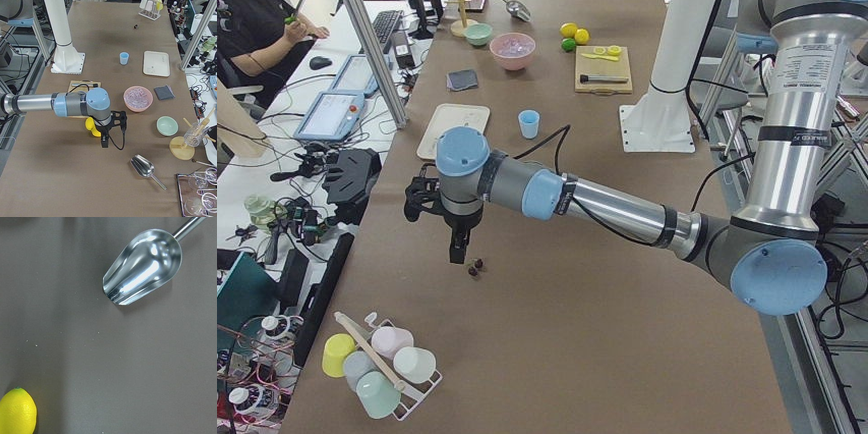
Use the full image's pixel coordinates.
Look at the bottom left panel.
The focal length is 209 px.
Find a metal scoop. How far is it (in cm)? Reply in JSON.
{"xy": [144, 267], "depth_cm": 38.0}
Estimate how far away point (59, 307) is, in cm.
39.4
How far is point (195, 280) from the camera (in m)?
0.401
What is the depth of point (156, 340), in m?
0.390
